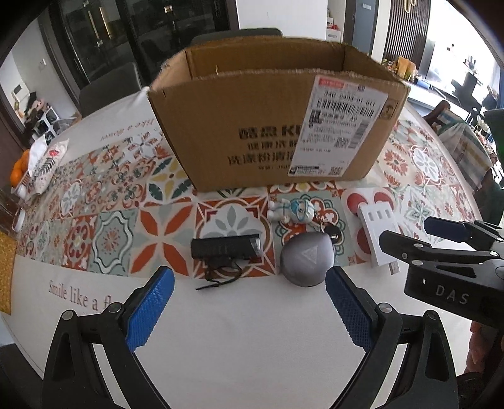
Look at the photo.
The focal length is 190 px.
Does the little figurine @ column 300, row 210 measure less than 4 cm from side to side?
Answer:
Yes
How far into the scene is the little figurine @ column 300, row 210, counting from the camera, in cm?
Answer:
19.9
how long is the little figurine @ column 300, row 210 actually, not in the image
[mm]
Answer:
52
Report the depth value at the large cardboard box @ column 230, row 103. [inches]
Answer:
5.2
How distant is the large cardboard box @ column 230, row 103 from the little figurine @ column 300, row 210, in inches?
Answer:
5.0
